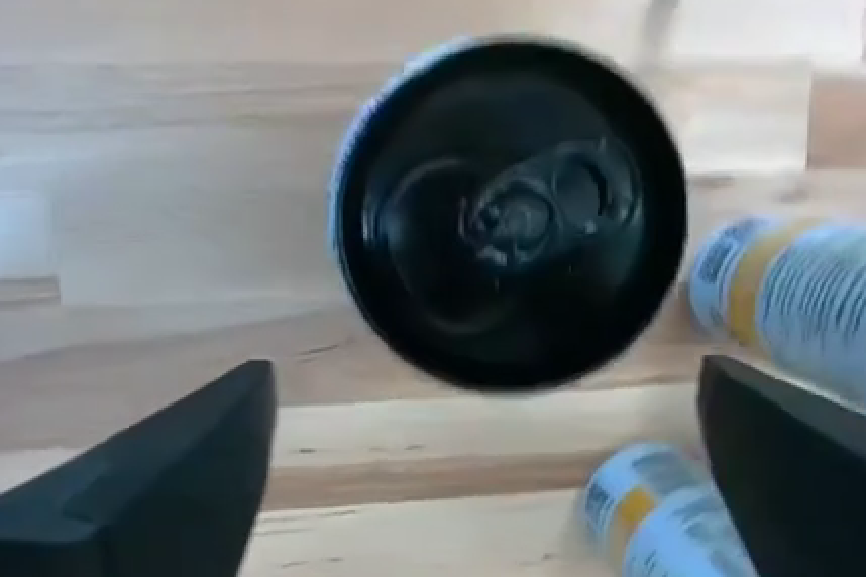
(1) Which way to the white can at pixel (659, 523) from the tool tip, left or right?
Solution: I'd say right.
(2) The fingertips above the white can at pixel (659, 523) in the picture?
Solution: Yes.
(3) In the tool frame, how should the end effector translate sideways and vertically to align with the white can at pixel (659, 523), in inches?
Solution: Go 2.8 in to the right and 4.0 in down.
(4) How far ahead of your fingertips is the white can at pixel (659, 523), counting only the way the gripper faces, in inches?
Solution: It's 3.4 in.
